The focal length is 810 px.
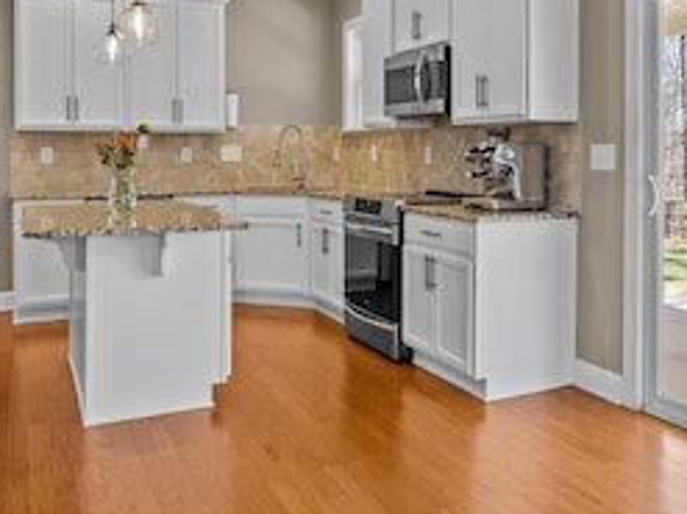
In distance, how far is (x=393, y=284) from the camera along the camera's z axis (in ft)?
15.1

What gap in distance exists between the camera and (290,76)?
274 inches

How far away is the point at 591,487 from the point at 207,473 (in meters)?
1.38

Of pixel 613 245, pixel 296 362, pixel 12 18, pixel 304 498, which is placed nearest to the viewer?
pixel 304 498

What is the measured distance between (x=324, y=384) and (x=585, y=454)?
1.47m

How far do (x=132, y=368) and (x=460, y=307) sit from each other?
1.52m

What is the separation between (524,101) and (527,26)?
14.3 inches

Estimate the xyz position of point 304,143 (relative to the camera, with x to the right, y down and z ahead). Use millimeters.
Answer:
(-314, -1012, 7040)

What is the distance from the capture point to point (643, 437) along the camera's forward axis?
3.36m

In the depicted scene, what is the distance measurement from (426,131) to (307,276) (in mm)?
1433

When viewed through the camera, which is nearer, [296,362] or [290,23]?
[296,362]

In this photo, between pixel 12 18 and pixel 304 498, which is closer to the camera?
pixel 304 498

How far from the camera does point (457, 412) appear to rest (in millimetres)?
3755

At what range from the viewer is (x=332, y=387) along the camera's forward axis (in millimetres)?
4190

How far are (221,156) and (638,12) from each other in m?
4.11

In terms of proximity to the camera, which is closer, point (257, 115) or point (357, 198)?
point (357, 198)

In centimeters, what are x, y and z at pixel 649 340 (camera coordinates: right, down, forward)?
(140, 37, 363)

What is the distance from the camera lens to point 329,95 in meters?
7.08

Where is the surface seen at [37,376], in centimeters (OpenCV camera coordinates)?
(-157, 59, 453)

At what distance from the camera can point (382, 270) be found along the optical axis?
4.74 meters

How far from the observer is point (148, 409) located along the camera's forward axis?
149 inches

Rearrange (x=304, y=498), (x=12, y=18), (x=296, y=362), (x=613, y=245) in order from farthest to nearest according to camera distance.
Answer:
(x=12, y=18) → (x=296, y=362) → (x=613, y=245) → (x=304, y=498)

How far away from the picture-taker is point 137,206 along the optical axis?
4417 mm
